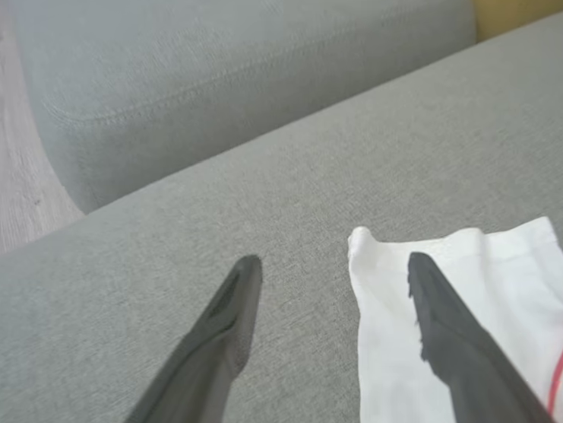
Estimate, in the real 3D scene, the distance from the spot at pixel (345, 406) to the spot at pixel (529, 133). I get 224 mm.
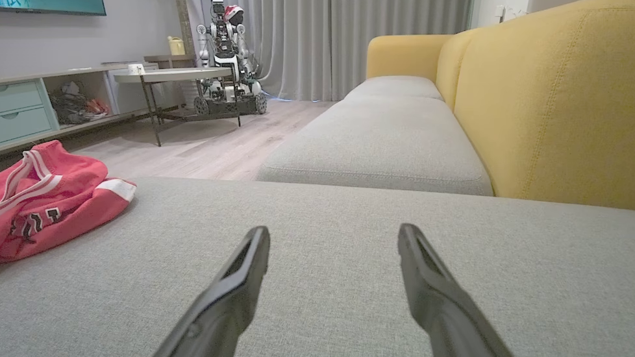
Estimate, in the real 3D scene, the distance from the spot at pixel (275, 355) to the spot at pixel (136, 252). I get 225 mm.
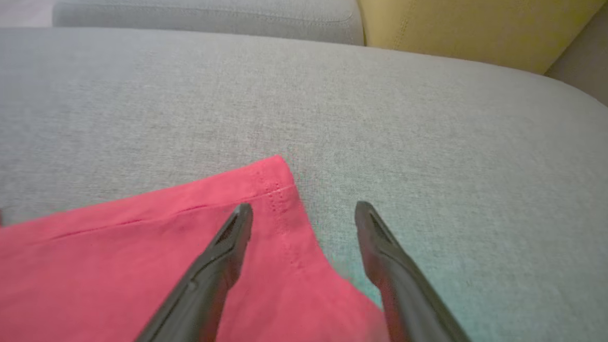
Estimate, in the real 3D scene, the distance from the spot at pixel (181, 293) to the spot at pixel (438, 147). I get 188 mm.
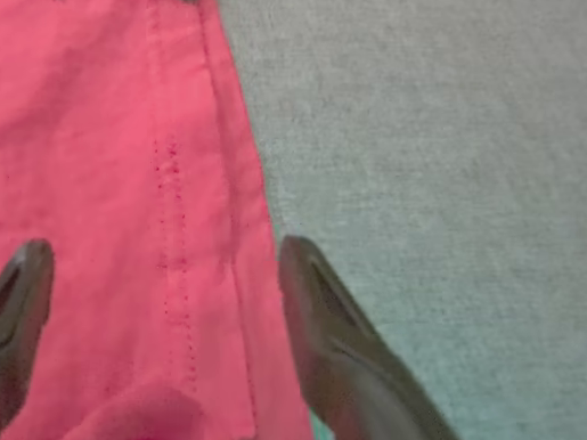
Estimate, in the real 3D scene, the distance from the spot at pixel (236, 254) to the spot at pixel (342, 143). I get 46 mm.
